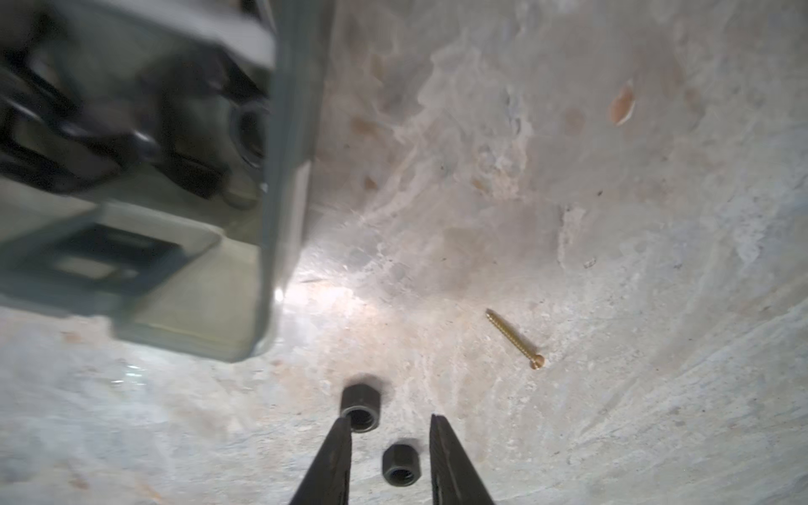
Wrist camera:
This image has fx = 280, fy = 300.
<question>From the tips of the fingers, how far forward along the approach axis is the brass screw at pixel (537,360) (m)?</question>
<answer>About 0.042 m</answer>
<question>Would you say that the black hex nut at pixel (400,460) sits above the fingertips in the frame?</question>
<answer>No</answer>
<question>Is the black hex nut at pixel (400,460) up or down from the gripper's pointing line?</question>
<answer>Down</answer>
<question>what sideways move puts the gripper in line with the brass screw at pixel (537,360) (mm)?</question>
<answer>72 mm to the right</answer>
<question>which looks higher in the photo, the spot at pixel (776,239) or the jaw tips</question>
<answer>The spot at pixel (776,239)</answer>
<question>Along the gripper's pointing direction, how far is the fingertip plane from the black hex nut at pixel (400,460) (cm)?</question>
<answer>About 3.9 cm</answer>
